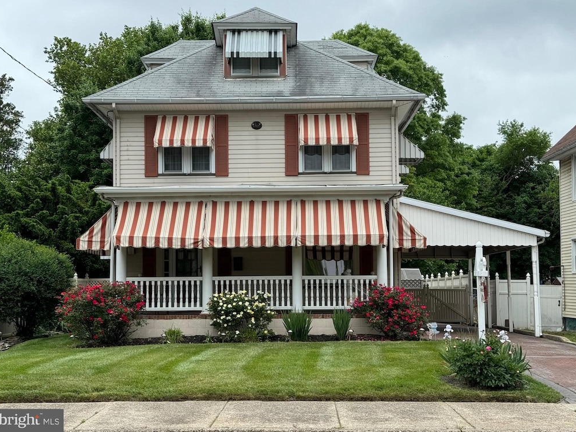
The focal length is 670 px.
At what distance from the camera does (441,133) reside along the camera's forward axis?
38.0 meters

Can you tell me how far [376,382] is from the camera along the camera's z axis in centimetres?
1033

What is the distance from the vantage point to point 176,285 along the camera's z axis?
57.4 ft

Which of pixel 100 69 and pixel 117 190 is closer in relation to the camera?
pixel 117 190

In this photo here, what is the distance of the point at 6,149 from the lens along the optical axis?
4886 centimetres

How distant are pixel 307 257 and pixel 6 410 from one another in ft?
36.8

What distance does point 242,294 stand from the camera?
53.5ft

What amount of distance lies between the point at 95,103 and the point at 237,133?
3.81 meters

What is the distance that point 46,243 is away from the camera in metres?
25.5

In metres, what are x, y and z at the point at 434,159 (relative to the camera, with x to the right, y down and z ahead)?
(8.20, -3.19, 37.40)

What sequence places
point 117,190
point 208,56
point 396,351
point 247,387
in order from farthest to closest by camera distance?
point 208,56, point 117,190, point 396,351, point 247,387

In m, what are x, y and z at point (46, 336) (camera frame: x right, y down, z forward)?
(-6.98, 3.47, 19.26)

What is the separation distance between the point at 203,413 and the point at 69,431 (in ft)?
5.72

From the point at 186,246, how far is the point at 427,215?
7203 millimetres

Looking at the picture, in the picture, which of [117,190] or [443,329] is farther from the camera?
[443,329]

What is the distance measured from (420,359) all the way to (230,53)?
1047cm

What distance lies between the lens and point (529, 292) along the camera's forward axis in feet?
74.7

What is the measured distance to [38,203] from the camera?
26.0 m

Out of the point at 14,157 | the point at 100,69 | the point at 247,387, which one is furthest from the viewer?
the point at 14,157

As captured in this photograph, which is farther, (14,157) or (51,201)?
(14,157)

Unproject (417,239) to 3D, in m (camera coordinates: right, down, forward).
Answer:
(3.38, 0.62, 17.40)

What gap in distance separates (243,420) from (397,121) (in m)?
11.5

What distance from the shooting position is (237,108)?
1802 cm
